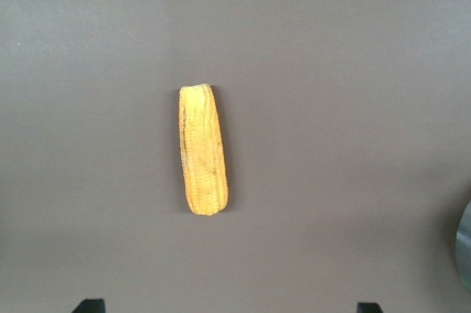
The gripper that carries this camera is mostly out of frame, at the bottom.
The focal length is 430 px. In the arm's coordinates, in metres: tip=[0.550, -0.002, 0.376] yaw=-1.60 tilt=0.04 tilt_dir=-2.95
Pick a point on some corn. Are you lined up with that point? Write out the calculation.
Corn: at (200, 132)
Where the gripper would land: (248, 156)
Offset right in the picture: about -0.054 m
Offset up in the picture: about 0.035 m
Picture right, in the arm's axes = (cos(yaw), sin(yaw)) = (cos(-1.60), sin(-1.60)) = (-0.029, -1.000)
Picture up, in the arm's axes = (-sin(yaw), cos(yaw)) = (1.000, -0.029)
Move = offset right * picture right + offset up * picture up = -0.054 * (-0.029, -1.000) + 0.035 * (1.000, -0.029) = (0.037, 0.053) m
New position = tip + move = (0.550, -0.002) + (0.037, 0.053) = (0.587, 0.051) m
Length of the move = sqrt(0.037^2 + 0.053^2) = 0.065 m
Lined up (within 0.02 m)? 0.065 >= 0.02, so no
